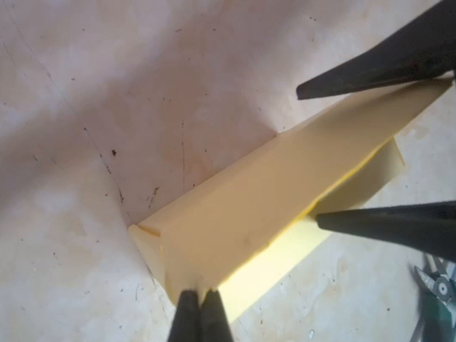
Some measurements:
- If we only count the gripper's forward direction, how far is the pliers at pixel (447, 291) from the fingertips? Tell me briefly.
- Roughly 0.14 m.
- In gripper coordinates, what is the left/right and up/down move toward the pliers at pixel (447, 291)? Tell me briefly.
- The gripper should go 0.26 m right and 0.18 m down.
